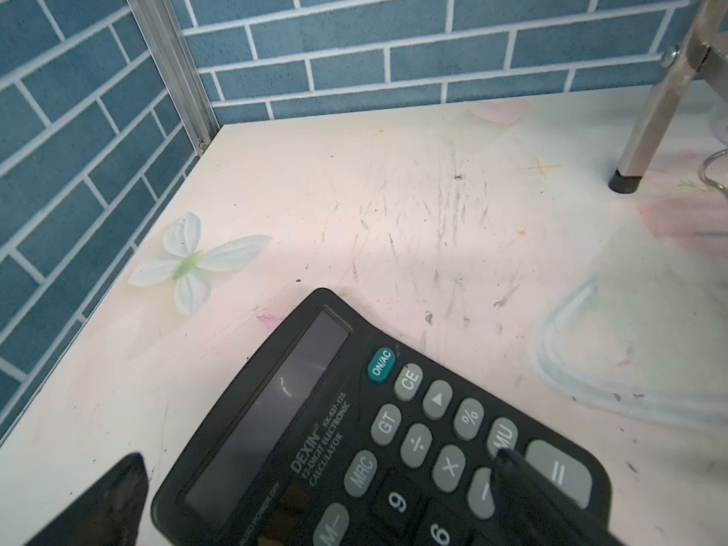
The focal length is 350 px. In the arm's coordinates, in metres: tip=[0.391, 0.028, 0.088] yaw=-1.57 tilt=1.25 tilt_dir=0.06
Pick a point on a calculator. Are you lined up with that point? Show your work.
Calculator: at (344, 445)
Going straight down, the gripper lands at: (338, 517)
Error right in the picture ~ 0.004 m
Error up in the picture ~ 0.024 m
Picture right, in the arm's axes = (cos(yaw), sin(yaw)) = (cos(-1.57), sin(-1.57)) = (0.001, -1.000)
Picture up, in the arm's axes = (-sin(yaw), cos(yaw)) = (1.000, 0.001)
Move = error right * picture right + error up * picture up = 0.004 * (0.001, -1.000) + 0.024 * (1.000, 0.001) = (0.024, -0.004) m
New position = tip + move = (0.391, 0.028) + (0.024, -0.004) = (0.415, 0.024) m
Length of the move = sqrt(0.024**2 + (-0.004)**2) = 0.024 m
Lined up (within 0.02 m)? 0.024 >= 0.02, so no
